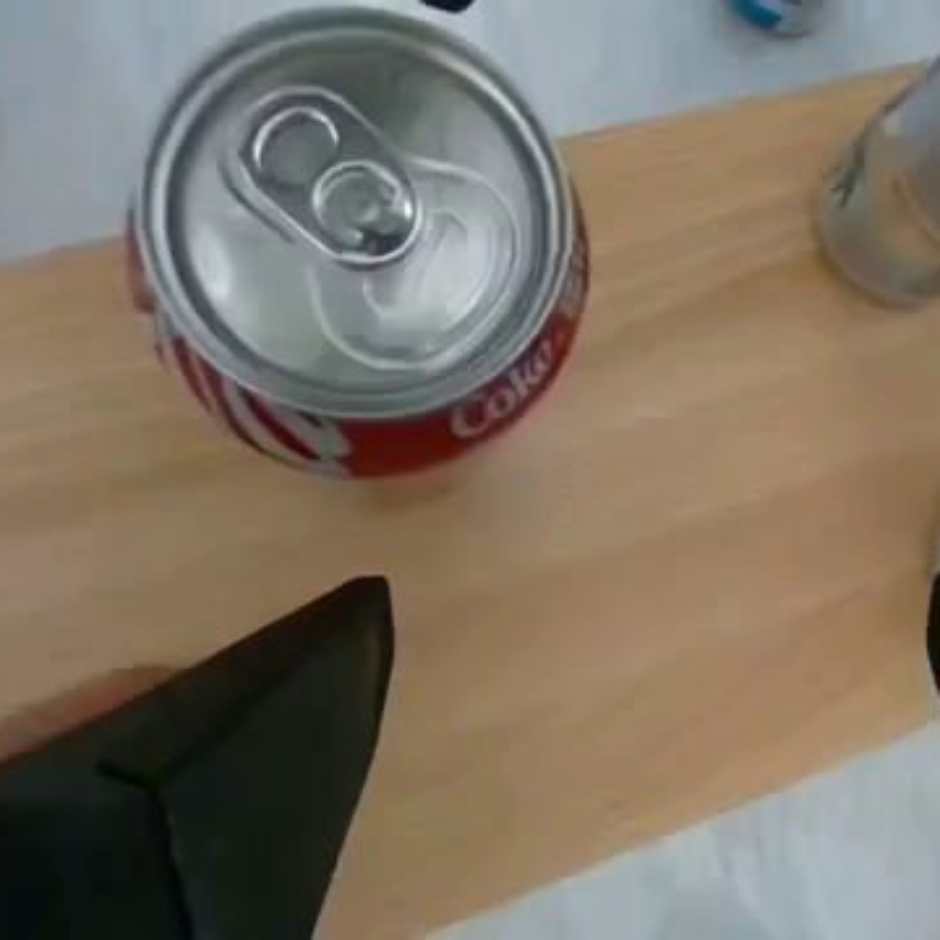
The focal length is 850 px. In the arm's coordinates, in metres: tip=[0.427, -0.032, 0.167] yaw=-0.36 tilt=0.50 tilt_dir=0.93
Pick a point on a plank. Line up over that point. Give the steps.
Plank: pixel (620, 601)
Spot straight below the gripper: (557, 591)
Error right in the image: about 0.018 m
Error up in the image: about -0.003 m
Image right, in the arm's axes = (cos(yaw), sin(yaw)) = (cos(-0.36), sin(-0.36)) = (0.936, -0.352)
Image up, in the arm's axes = (-sin(yaw), cos(yaw)) = (0.352, 0.936)
Move = error right * image right + error up * image up = 0.018 * (0.936, -0.352) + (-0.003) * (0.352, 0.936) = (0.016, -0.009) m
New position = tip + move = (0.427, -0.032) + (0.016, -0.009) = (0.443, -0.041) m
Distance to move = sqrt(0.016^2 + (-0.009)^2) = 0.018 m
Lined up before the move (within 0.02 m)? 0.018 < 0.02, so yes
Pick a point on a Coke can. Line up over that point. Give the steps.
Coke can: pixel (359, 249)
Spot straight below the gripper: (557, 591)
Error right in the image: about -0.040 m
Error up in the image: about 0.047 m
Image right, in the arm's axes = (cos(yaw), sin(yaw)) = (cos(-0.36), sin(-0.36)) = (0.936, -0.352)
Image up, in the arm's axes = (-sin(yaw), cos(yaw)) = (0.352, 0.936)
Move = error right * image right + error up * image up = -0.040 * (0.936, -0.352) + 0.047 * (0.352, 0.936) = (-0.021, 0.058) m
New position = tip + move = (0.427, -0.032) + (-0.021, 0.058) = (0.406, 0.026) m
Distance to move = sqrt((-0.021)^2 + 0.058^2) = 0.062 m
Lined up before the move (within 0.02 m)? 0.062 >= 0.02, so no
